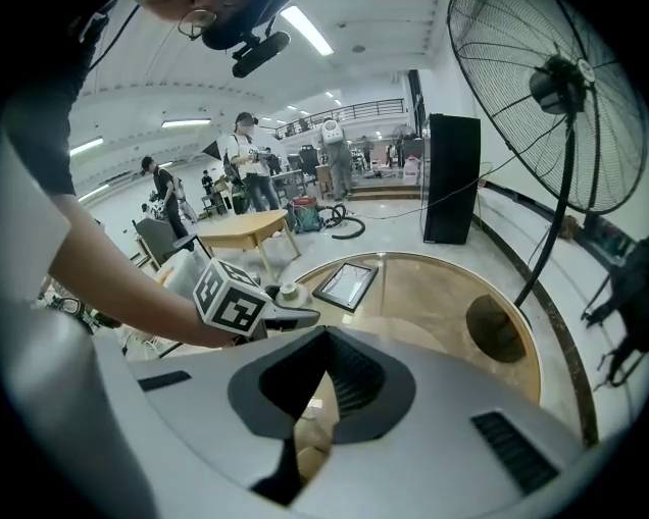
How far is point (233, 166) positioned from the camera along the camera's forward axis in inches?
56.57

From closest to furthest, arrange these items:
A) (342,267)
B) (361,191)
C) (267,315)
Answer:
1. (267,315)
2. (342,267)
3. (361,191)

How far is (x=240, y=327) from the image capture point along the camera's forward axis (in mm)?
184

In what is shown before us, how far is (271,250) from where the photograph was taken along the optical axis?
1706 mm

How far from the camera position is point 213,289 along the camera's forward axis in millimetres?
165

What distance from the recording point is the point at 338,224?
1.968 m

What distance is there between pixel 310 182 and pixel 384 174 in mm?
2082

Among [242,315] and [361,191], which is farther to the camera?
[361,191]

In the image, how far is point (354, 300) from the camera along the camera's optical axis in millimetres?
341

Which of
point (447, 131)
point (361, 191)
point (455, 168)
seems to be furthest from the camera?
point (361, 191)

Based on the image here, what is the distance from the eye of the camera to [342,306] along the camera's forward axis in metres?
0.338

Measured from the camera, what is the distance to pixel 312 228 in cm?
188.4

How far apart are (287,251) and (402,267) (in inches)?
52.81

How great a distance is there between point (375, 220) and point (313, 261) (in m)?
1.051

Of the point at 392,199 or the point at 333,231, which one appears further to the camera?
the point at 392,199

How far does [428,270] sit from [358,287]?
0.223 meters

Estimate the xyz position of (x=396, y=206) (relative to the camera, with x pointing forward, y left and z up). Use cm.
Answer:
(227.3, -116.2, 85.5)

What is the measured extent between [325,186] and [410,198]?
6.353 ft

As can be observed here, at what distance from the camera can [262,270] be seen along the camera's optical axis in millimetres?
1397

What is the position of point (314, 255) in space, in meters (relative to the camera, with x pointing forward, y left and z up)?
(1.448, 0.091, 0.039)

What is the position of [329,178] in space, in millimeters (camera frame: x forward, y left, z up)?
(3207, -97, 1807)

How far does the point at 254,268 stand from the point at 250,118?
5.547 ft
